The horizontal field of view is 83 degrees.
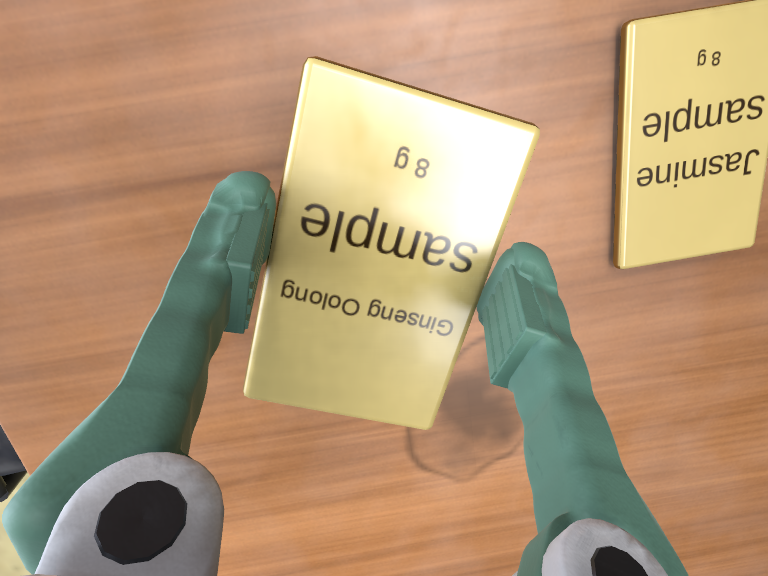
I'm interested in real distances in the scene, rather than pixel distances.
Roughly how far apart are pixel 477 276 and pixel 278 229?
6.3 cm

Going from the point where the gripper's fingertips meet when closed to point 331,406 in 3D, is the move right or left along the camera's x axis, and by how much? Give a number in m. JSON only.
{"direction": "left", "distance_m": 0.019}

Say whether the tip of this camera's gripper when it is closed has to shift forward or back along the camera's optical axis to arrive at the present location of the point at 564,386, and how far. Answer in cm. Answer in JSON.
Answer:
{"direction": "back", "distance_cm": 4.0}

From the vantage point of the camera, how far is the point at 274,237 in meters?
0.130

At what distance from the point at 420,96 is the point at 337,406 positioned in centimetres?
10.3

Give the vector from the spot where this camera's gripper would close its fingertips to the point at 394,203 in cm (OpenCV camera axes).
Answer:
(0.3, -1.4, -0.7)

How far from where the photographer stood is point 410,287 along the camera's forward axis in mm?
138

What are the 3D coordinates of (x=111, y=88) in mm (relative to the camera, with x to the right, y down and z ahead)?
(-112, -82, 178)

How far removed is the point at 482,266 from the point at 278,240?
6.4 cm

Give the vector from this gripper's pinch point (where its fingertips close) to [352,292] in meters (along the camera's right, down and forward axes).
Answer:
(-0.010, 0.013, 0.002)

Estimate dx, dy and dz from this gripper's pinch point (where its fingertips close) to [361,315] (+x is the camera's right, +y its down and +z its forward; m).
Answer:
(-0.008, 0.020, 0.005)

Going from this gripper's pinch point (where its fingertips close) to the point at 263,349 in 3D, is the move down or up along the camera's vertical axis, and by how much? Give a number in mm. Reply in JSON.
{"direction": "down", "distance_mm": 31}

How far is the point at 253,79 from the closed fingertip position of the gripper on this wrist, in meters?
0.104

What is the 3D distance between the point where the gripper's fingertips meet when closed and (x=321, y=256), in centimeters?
2.0

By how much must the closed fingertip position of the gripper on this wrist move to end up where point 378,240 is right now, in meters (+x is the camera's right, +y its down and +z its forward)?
(-0.002, -0.003, -0.004)

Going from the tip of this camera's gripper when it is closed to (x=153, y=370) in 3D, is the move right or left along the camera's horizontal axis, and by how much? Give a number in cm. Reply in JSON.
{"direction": "left", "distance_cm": 3.7}

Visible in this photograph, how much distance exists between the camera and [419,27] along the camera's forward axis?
178 mm

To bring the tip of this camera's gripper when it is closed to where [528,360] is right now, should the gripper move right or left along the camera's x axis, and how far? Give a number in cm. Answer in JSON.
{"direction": "right", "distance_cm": 3.6}

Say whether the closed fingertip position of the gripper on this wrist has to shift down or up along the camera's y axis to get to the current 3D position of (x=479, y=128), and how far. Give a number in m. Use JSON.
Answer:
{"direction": "up", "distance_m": 0.034}

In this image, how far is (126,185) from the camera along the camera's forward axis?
192 mm
